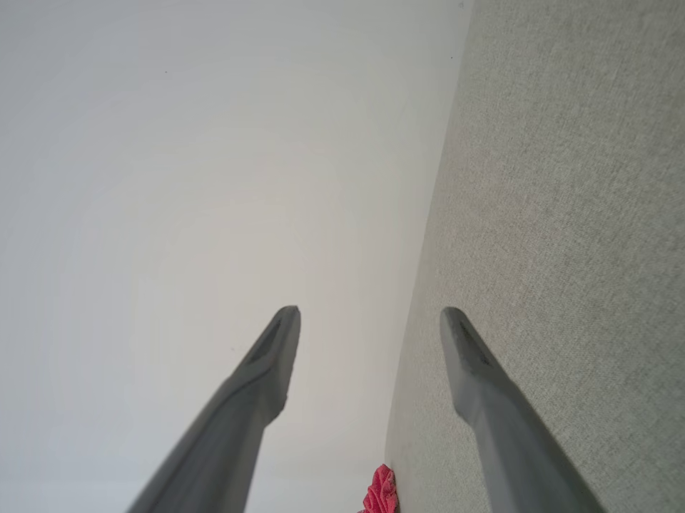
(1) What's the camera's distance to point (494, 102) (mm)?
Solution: 237 millimetres, roughly.
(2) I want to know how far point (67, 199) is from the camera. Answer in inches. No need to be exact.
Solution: Looks like 24 inches.
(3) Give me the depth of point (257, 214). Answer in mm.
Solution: 626 millimetres from the camera.
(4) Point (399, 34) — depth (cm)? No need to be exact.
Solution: Approximately 49 centimetres.
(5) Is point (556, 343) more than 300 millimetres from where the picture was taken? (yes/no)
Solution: No
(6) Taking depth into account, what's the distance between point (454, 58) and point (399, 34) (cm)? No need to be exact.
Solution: That's roughly 9 centimetres.
